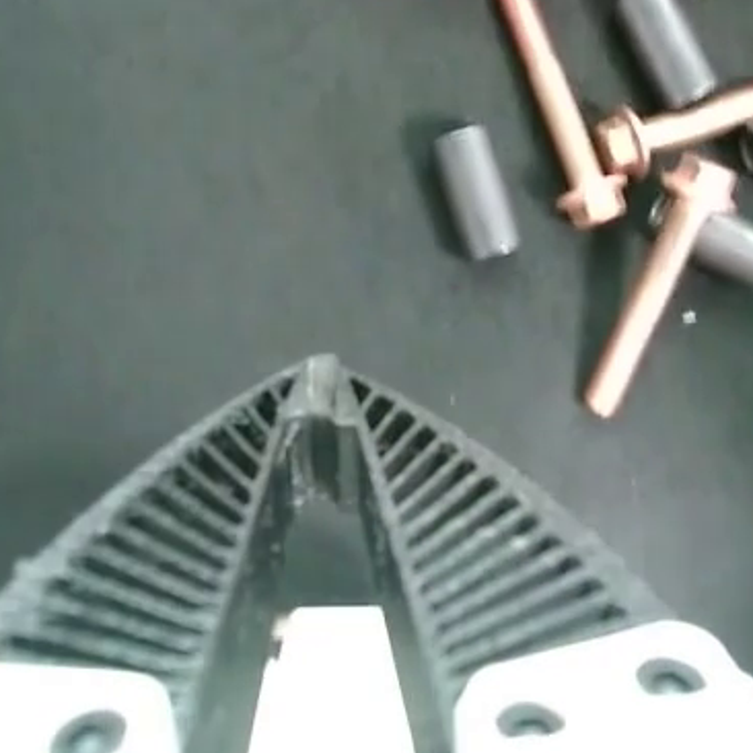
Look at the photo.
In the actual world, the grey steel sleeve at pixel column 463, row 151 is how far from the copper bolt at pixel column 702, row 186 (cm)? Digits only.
6.1
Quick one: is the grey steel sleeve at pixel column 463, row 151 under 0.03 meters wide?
yes
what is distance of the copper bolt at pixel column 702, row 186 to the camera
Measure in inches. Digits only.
9.1
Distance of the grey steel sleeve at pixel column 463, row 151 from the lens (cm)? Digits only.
24.1
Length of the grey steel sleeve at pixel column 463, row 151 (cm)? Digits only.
3.5
